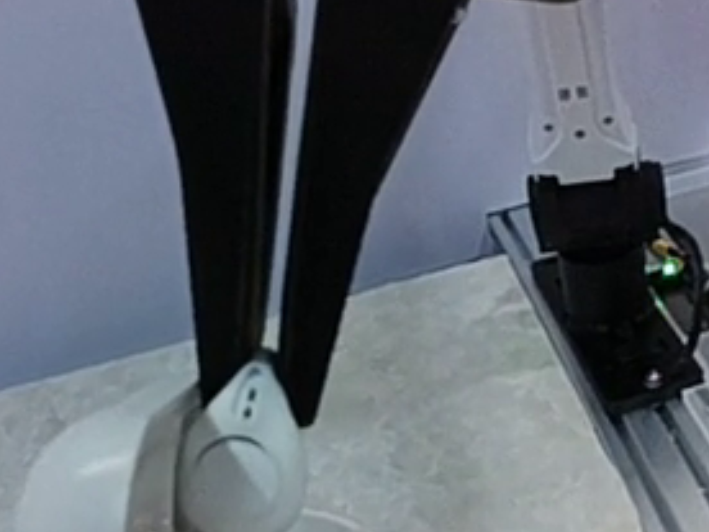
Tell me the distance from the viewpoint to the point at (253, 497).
~3.9 in
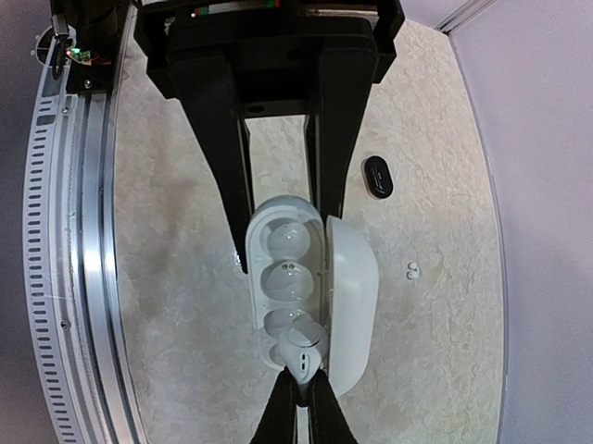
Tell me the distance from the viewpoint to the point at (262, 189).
~16.3 in
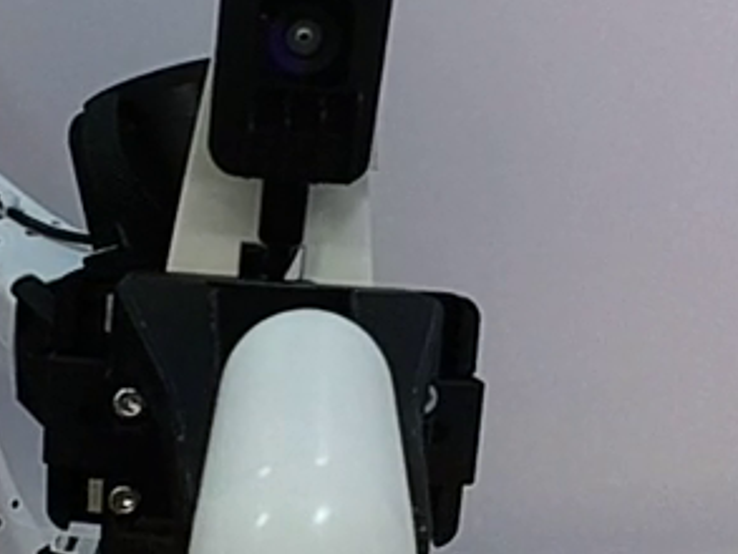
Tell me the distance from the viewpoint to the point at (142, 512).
~6.8 in
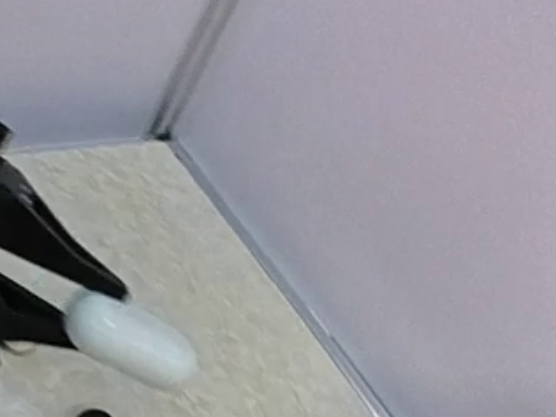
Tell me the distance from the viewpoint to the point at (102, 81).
~31.4 in
